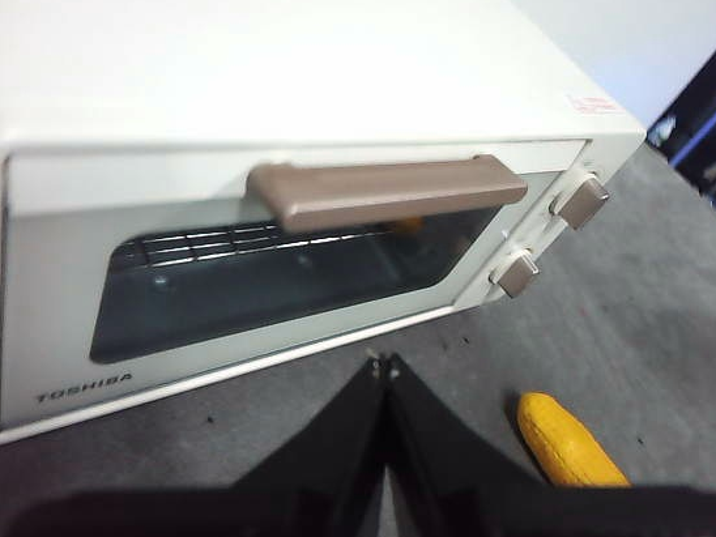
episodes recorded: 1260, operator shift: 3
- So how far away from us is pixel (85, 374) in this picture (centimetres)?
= 27.3
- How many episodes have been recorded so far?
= 1260 episodes have been recorded.
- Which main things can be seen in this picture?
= A toaster oven, a yellow elongated object and dark gripper fingers
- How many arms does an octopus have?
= An octopus has eight arms.
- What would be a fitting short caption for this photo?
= White toaster oven on a grey surface
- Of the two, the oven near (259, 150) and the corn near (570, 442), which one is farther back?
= corn
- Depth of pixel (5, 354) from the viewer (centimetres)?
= 23.7
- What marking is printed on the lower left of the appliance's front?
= The word TOSHIBA
